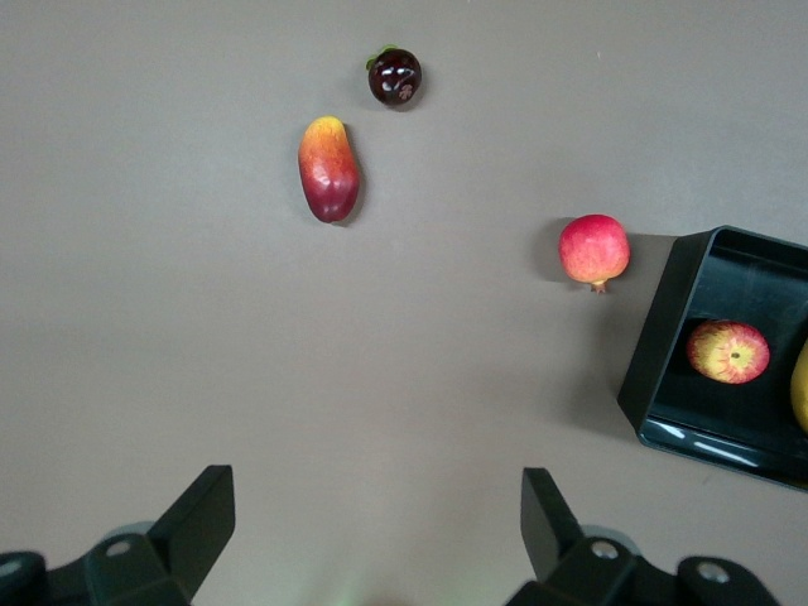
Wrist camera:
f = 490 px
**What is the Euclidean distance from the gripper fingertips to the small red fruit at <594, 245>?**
43.8 cm.

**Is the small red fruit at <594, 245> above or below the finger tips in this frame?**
Above.

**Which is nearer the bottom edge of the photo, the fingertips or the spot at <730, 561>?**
The spot at <730, 561>.

